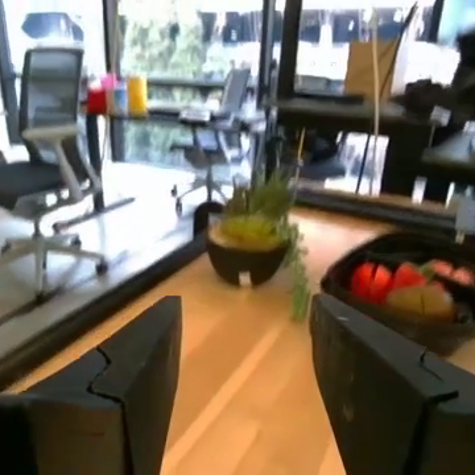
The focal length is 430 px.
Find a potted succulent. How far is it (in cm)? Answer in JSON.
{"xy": [253, 246], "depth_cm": 47.4}
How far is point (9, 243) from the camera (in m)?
2.289
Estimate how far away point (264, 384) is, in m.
0.354
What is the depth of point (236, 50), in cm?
333.5
